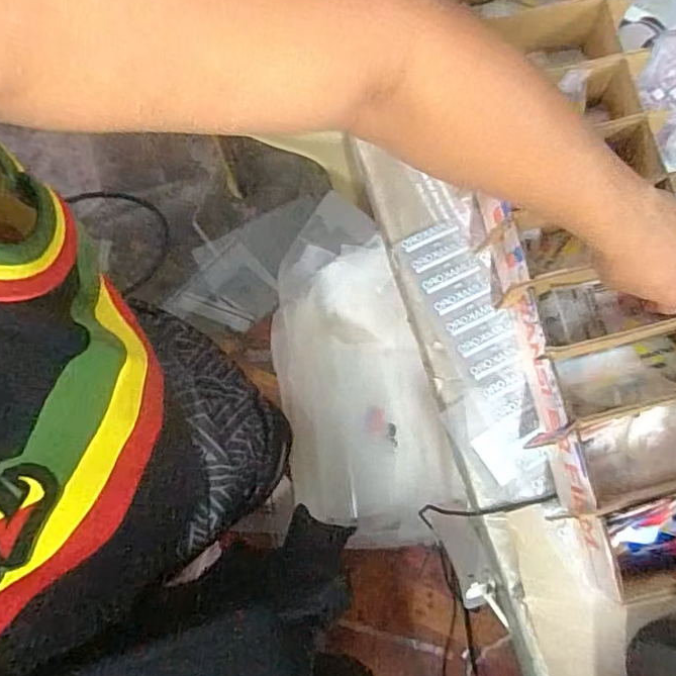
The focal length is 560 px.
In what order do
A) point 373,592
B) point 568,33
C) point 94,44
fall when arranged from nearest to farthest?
point 94,44, point 568,33, point 373,592

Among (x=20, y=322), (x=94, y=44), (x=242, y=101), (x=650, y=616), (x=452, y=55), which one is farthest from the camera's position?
(x=650, y=616)

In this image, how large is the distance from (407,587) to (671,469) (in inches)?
33.65

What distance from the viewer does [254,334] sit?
1372 mm

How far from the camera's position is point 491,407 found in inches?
20.94

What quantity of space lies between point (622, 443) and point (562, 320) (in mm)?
125

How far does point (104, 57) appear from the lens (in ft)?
0.572

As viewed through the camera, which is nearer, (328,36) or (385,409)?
(328,36)

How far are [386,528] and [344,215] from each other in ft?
1.819

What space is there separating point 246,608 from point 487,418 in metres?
0.268

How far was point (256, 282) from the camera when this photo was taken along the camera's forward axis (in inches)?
56.74

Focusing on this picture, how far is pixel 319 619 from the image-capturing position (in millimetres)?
440

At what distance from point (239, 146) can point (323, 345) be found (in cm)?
73.4

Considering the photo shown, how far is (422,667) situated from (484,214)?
107.7cm

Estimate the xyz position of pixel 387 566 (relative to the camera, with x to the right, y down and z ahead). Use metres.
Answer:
(0.113, 0.506, 1.229)

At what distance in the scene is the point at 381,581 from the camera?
1223 mm

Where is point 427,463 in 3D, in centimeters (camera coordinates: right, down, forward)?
(16.4, 22.6, 99.7)

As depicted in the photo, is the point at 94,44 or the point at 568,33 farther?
the point at 568,33

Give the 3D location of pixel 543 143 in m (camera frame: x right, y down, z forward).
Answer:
(0.115, -0.108, 0.309)

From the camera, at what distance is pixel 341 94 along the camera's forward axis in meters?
0.251

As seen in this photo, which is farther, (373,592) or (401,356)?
(373,592)

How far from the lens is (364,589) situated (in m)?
1.220

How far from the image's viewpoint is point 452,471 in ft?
3.221
